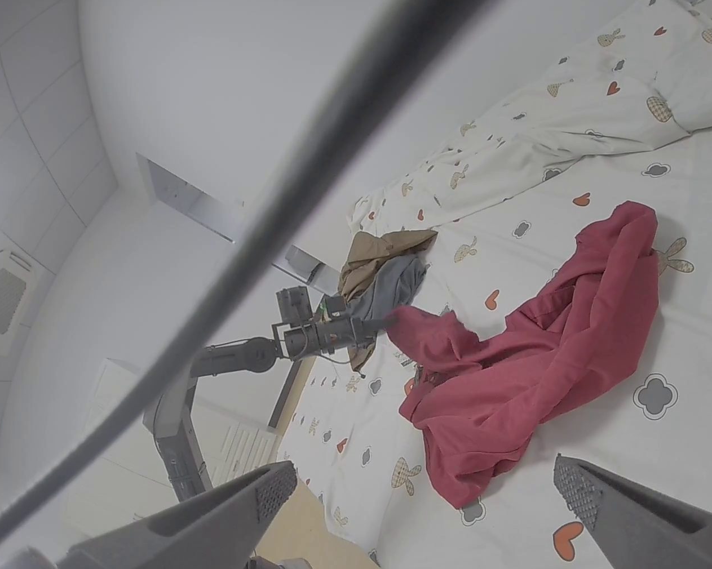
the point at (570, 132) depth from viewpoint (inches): 18
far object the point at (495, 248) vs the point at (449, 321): point at (495, 248)
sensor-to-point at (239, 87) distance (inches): 55
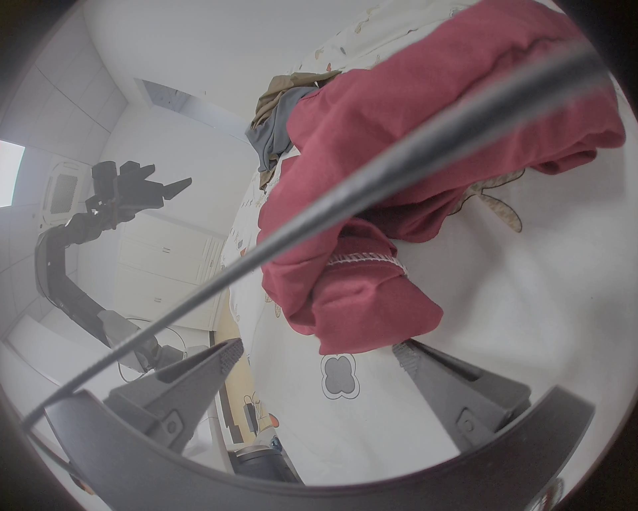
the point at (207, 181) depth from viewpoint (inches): 97
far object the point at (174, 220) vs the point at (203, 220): point at (203, 220)
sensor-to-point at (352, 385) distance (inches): 5
